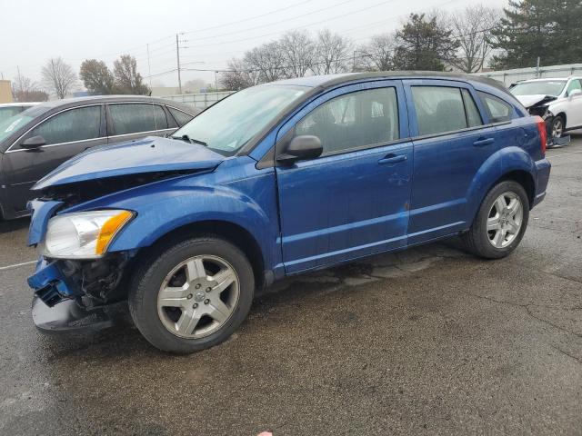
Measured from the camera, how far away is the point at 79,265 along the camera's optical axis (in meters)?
2.68

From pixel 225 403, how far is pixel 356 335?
106 cm

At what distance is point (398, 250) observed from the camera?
12.5 ft

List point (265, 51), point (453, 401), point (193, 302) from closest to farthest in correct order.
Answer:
point (453, 401) → point (193, 302) → point (265, 51)

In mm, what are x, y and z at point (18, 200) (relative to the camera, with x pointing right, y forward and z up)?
(-3466, 5754, 226)

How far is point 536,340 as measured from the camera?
3.02 meters

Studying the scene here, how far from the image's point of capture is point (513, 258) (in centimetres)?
449

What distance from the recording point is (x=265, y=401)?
249 centimetres

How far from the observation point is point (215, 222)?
115 inches

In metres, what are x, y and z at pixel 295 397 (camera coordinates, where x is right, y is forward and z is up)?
(0.02, 2.51, -1.00)

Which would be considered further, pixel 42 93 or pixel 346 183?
pixel 42 93

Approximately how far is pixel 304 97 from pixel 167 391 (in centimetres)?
216

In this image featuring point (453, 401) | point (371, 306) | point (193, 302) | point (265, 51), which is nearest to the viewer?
point (453, 401)

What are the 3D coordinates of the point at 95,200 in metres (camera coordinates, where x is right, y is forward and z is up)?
(-1.16, 2.69, 0.11)

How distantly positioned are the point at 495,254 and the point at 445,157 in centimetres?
124

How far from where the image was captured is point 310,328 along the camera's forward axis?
3.25 m

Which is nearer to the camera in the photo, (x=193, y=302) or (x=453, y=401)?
(x=453, y=401)

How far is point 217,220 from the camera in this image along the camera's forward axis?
9.41 feet

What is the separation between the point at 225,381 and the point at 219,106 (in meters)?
2.54

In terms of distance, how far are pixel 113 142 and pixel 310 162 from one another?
4099mm

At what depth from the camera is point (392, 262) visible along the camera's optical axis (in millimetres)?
4496

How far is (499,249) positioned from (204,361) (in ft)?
10.0

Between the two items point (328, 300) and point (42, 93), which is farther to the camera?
point (42, 93)
